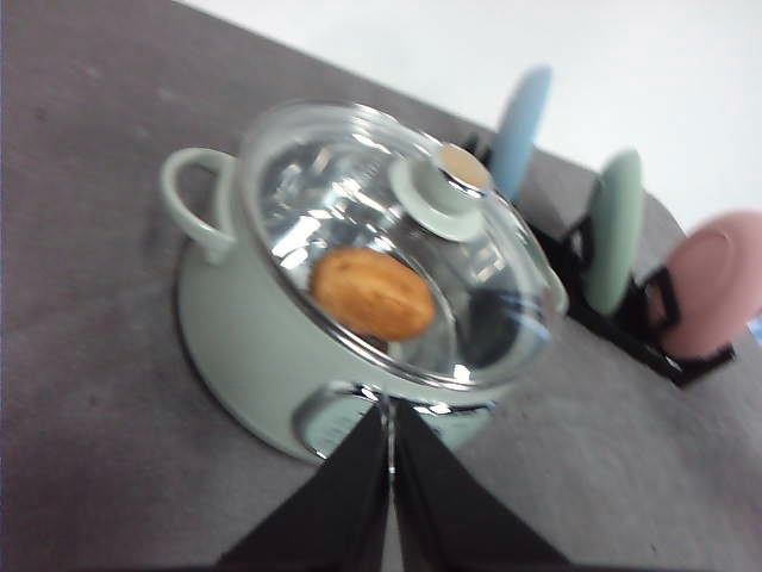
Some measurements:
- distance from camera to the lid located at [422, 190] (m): 0.33
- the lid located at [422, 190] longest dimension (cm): 23
